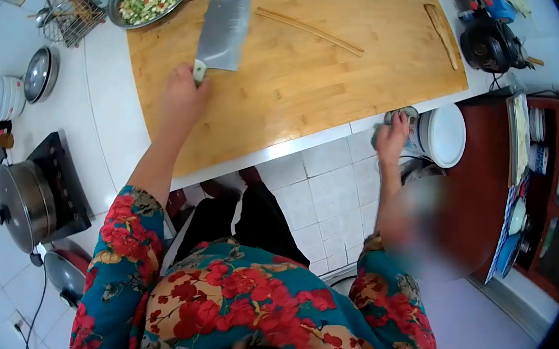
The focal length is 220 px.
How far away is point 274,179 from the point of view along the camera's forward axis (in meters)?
1.237

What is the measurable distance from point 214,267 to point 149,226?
10.4cm

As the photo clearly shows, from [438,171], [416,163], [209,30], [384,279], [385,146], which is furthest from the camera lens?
[416,163]

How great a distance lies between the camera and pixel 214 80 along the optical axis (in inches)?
15.10

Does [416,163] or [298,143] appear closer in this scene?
[298,143]

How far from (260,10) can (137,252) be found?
0.496 m

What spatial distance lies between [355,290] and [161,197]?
0.323 meters

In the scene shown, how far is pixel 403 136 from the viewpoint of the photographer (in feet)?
1.462

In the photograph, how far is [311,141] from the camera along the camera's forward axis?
0.462m

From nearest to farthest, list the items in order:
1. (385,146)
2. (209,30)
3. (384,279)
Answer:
1. (384,279)
2. (209,30)
3. (385,146)

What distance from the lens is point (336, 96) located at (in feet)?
1.414

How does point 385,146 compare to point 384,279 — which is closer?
point 384,279

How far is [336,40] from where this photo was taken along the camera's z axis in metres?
0.399

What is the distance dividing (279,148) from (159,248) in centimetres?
30.0

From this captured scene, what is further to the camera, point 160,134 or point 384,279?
point 160,134

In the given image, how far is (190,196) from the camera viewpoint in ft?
3.981

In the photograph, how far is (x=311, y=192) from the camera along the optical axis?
4.231 feet

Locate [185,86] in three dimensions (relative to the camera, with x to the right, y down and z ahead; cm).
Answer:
(-16.4, -15.3, 33.0)

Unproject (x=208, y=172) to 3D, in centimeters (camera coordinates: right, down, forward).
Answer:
(-14.6, -0.3, 43.0)

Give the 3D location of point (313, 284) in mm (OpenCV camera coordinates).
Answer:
(40, 125, 223)

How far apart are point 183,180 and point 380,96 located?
0.477 metres

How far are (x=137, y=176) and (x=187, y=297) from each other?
183mm

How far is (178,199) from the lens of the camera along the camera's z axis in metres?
1.108
